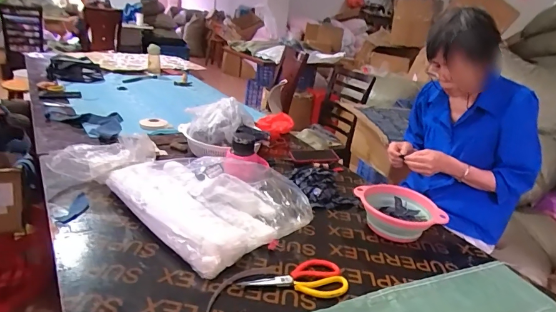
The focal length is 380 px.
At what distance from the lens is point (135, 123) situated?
54.78 inches

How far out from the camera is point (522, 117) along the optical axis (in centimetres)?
101.8

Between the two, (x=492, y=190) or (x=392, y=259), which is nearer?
(x=392, y=259)

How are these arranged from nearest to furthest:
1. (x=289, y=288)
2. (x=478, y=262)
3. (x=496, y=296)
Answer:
1. (x=289, y=288)
2. (x=496, y=296)
3. (x=478, y=262)

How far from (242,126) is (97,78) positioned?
1145 millimetres

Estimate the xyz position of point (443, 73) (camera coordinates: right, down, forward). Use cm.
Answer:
(46.3, -23.2, 105.9)

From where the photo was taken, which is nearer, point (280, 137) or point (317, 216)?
point (317, 216)

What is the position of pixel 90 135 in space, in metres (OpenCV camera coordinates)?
(-0.631, -0.070, 1.270)

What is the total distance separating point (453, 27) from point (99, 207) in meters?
1.003

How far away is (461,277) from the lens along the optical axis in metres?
0.827

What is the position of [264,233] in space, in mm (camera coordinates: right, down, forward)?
(-30, 171, 839)

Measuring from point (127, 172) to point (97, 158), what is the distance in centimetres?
8.4

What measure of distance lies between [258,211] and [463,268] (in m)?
0.485

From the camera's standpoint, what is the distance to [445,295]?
769 mm

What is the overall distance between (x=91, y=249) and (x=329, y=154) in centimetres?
77.4

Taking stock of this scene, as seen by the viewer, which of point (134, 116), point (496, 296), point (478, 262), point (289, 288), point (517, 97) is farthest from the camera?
point (134, 116)

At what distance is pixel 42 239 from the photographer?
1.481 meters

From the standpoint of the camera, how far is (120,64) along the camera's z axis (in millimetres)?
2368

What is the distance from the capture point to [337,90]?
8.740ft

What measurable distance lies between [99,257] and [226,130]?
0.526 meters

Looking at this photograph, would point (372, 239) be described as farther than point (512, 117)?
No

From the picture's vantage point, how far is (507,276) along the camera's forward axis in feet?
2.750

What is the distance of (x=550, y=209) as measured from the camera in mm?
2157
